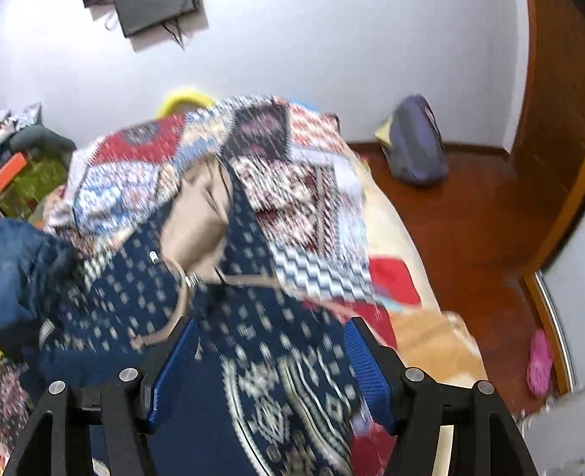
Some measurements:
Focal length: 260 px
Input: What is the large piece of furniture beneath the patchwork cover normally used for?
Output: It is normally used for sleeping or resting.
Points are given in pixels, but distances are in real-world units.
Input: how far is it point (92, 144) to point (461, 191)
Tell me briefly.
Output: ~158.1 cm
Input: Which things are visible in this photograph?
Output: The photograph shows a bed with a patchwork cover, dark blue clothing, a grey backpack, a reddish-brown floor, a pink object on the floor, a pale wall and two dark gripper fingers.
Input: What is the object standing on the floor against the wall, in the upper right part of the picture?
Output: It is a backpack.
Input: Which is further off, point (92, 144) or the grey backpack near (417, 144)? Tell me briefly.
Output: The grey backpack near (417, 144), I'd say.
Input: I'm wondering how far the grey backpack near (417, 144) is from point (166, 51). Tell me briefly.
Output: Best guess: 130.3 cm.
